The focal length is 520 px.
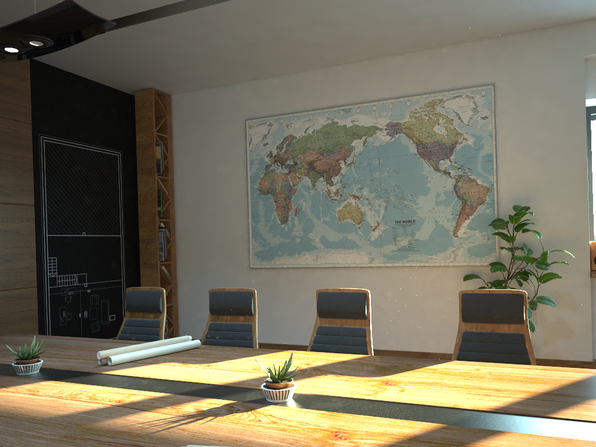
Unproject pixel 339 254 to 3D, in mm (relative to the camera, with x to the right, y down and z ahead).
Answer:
(534, 94, 6611)

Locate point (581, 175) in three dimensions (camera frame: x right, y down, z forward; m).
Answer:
(3.03, -0.77, 5.50)

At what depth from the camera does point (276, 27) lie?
5380 mm

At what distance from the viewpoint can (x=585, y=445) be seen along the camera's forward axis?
5.14ft

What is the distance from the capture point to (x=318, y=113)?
670 cm

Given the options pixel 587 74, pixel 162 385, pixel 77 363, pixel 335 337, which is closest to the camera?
pixel 162 385

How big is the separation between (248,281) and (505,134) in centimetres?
376

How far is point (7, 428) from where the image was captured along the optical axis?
1.87m

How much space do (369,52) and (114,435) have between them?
18.1 ft

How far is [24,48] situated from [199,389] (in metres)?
2.04

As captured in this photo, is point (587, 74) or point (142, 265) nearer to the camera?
point (587, 74)

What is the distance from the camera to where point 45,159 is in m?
6.18

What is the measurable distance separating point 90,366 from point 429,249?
170 inches

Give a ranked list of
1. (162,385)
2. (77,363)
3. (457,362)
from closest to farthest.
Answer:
1. (162,385)
2. (457,362)
3. (77,363)

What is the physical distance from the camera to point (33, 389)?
7.90ft

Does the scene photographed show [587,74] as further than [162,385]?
Yes

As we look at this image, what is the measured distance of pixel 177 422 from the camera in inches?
74.1

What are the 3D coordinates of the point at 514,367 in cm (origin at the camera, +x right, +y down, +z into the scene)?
(106, 59, 254)

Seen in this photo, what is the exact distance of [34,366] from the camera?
271 cm

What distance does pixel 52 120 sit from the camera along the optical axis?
20.6 feet

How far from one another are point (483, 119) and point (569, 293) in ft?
7.05

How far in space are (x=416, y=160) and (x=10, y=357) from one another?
4720 mm
